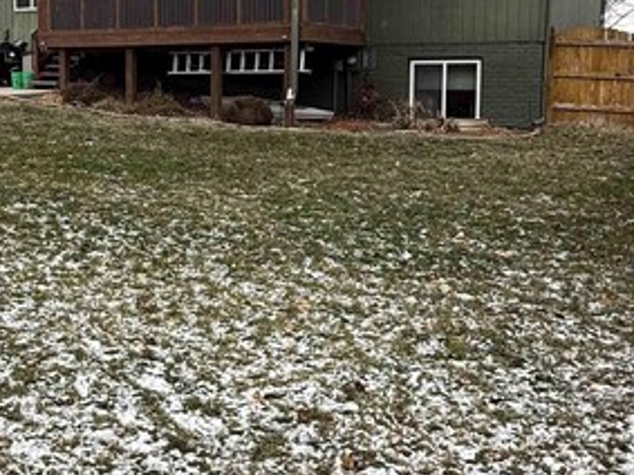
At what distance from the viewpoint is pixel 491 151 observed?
11.8m

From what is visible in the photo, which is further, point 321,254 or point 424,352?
point 321,254

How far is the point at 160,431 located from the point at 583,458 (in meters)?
1.85

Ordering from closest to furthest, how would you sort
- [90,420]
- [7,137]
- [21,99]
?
[90,420] < [7,137] < [21,99]

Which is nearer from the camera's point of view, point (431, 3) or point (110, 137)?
point (110, 137)

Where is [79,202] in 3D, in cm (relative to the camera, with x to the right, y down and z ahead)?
(-235, -33, 761)

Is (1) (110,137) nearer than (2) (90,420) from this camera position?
No

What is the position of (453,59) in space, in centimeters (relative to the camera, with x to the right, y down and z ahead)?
(251, -338, 1539)

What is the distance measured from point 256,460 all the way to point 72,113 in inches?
422

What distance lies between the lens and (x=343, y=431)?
3.87 meters

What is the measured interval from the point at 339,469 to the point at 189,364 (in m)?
1.16

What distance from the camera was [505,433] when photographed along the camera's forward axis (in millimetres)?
4002

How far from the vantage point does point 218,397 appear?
4.06 metres

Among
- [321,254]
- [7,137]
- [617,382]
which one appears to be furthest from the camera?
[7,137]

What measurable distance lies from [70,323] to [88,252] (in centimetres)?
150

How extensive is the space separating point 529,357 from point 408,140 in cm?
777

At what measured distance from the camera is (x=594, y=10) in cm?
1974

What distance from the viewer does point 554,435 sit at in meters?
4.03

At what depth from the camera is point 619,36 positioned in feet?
49.2

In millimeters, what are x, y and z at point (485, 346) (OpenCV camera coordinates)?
(932, 607, 4966)

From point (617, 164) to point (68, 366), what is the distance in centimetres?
889

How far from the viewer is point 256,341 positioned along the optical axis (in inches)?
187

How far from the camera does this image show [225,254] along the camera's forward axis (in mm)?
6367
